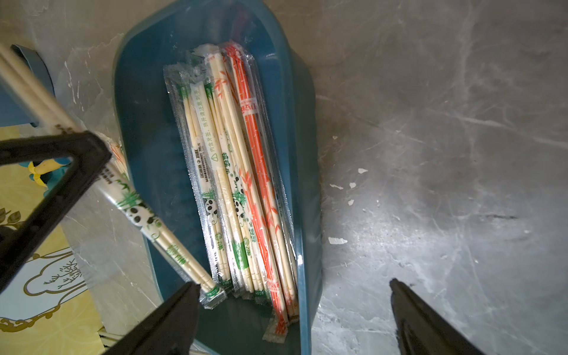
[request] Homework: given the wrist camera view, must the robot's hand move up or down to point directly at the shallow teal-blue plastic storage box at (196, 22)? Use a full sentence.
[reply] To face the shallow teal-blue plastic storage box head-on, the arm should shift in its camera frame up.
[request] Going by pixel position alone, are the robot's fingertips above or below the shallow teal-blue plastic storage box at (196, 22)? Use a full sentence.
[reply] The robot's fingertips appear below the shallow teal-blue plastic storage box at (196, 22) in the shot.
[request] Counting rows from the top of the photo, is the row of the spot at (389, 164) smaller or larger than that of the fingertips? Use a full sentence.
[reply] The row number is smaller for the spot at (389, 164).
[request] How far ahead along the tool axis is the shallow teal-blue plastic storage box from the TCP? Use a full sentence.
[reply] Looking down the gripper's axis, the fingertips are behind the shallow teal-blue plastic storage box by 10.0 cm.
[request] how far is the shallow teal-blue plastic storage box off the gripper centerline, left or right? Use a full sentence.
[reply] I need to move sideways to line up with the shallow teal-blue plastic storage box, and the move is 6.2 cm left.
